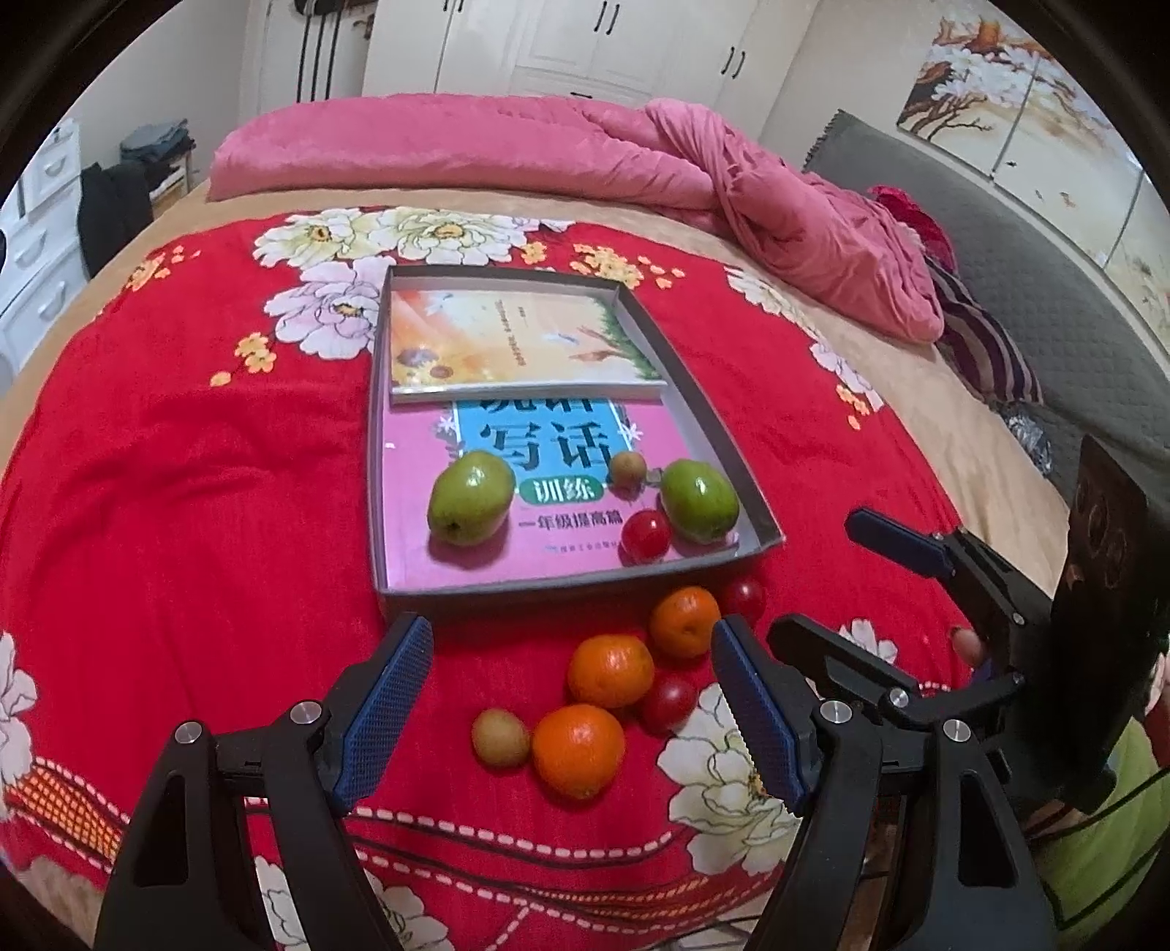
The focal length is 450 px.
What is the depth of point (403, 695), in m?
0.096
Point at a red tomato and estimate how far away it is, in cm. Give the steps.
Position in the image: (646, 535)
Edge pixels: (619, 538), (671, 534)
Size in the image = sqrt((671 - 619)**2 + (538 - 534)**2) = 52 px
Physical size ~ 2.8 cm
Depth = focal length * physical size / size in the image = 450 * 2.8 / 52 = 24.2 cm
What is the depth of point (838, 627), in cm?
25.8
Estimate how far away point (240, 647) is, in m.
0.162
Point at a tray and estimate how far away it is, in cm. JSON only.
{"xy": [721, 432], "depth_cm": 30.3}
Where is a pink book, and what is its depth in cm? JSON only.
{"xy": [416, 469], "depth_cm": 24.9}
